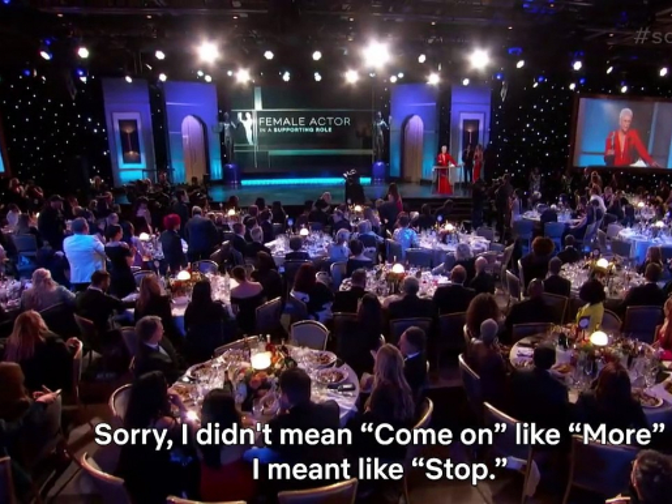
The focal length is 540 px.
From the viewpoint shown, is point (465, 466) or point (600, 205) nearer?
point (465, 466)

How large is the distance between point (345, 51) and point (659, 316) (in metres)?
10.3

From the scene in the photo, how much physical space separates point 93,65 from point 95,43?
1707mm

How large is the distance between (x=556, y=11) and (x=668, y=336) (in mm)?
8245

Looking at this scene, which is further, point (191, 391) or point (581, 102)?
point (581, 102)

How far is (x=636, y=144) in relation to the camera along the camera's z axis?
17.3 metres

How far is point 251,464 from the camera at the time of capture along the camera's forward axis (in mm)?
3510

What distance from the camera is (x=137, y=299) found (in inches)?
246

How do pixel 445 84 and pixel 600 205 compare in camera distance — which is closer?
pixel 600 205

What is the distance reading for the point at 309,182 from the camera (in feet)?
69.0

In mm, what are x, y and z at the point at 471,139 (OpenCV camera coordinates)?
(4805, -3994, 18922)

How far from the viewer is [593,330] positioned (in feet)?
16.3

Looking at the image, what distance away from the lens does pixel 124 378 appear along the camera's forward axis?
5.59 metres

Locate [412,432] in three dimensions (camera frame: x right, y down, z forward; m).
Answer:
(0.53, 1.24, 3.70)

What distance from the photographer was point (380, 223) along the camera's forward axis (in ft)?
35.6

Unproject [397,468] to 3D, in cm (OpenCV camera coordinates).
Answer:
(44, 155, 388)

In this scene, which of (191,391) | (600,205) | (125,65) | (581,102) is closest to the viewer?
(191,391)

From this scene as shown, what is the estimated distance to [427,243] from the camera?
934 cm

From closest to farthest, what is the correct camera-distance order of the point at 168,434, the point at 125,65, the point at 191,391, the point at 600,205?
the point at 168,434 < the point at 191,391 < the point at 600,205 < the point at 125,65

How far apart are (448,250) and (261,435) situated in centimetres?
605

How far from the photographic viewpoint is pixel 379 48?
12.6m

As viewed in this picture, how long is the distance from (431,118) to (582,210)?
8.11 metres

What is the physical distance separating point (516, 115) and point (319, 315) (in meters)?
13.4
